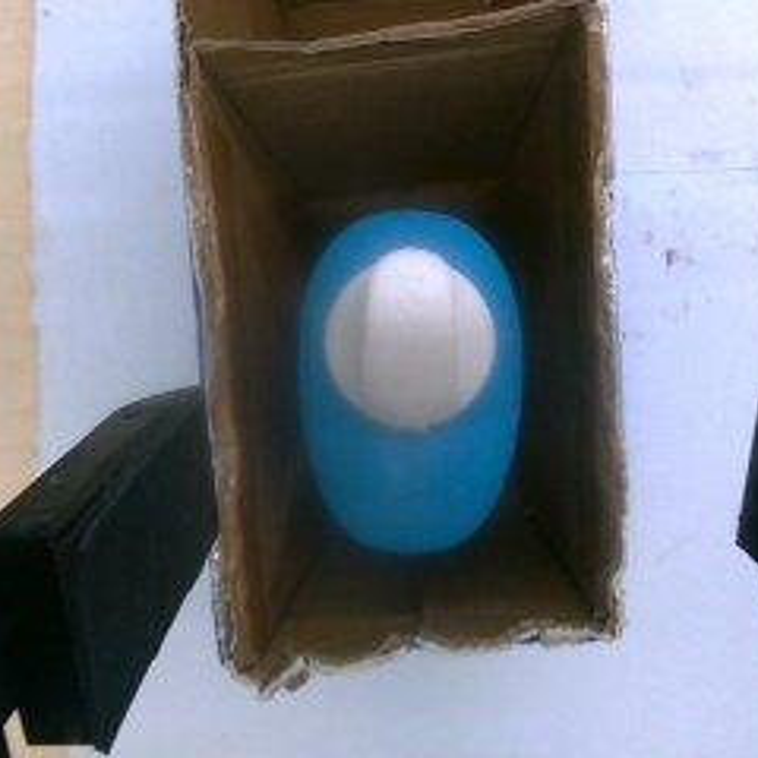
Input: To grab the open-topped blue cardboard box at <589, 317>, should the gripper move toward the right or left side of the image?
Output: right
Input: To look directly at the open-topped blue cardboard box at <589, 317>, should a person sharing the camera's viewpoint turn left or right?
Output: right
